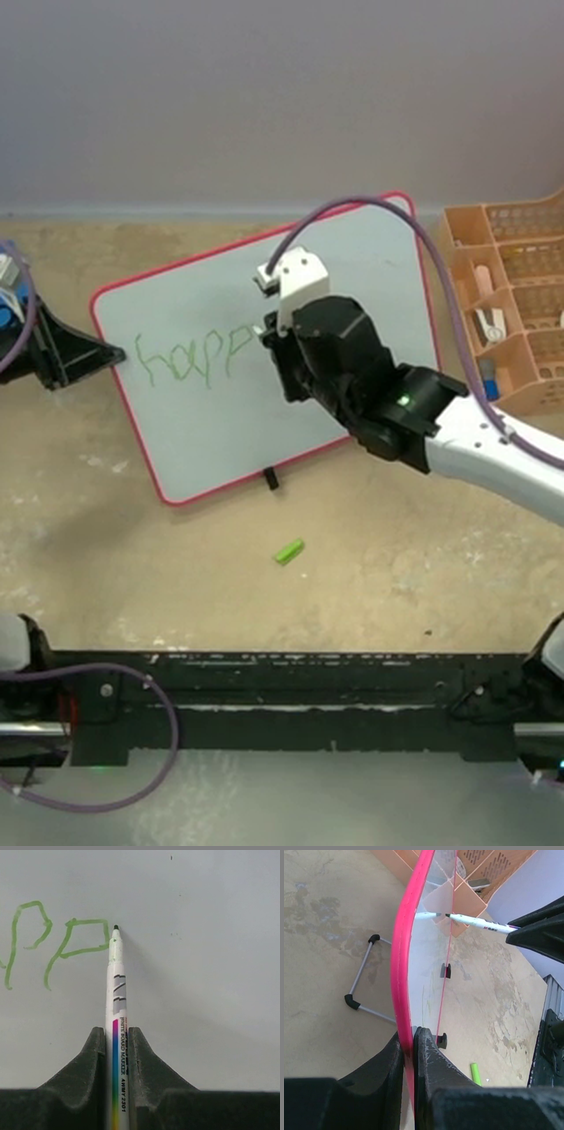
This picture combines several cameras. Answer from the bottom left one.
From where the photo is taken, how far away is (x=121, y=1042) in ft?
0.39

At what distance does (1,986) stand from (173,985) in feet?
0.41

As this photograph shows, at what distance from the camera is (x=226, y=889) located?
18.1 cm

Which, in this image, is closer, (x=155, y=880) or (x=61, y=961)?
(x=155, y=880)

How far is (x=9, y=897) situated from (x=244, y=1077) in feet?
0.78

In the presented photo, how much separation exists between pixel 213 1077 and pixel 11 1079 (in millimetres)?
189

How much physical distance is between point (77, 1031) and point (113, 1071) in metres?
0.16

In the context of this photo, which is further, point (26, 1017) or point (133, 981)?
point (26, 1017)

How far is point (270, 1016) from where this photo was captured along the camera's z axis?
0.778ft

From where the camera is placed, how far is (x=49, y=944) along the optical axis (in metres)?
0.20

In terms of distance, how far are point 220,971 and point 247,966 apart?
0.02 metres

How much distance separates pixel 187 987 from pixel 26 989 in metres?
0.12

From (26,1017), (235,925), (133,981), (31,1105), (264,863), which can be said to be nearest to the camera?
(31,1105)

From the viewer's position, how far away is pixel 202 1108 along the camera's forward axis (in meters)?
0.03

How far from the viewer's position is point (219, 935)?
198mm

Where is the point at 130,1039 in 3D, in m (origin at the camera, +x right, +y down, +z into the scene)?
(-0.004, 0.020, 0.124)

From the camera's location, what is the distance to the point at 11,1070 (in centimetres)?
28.1

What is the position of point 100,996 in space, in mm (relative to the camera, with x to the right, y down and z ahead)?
(-29, 5, 228)

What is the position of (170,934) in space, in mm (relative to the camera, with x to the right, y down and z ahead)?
(19, -35, 198)

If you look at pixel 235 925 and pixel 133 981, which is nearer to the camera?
pixel 235 925

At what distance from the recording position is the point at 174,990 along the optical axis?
22.4 cm

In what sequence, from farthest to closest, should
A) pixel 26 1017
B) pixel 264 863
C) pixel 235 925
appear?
pixel 26 1017 > pixel 235 925 > pixel 264 863

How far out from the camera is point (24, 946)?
20.4 centimetres
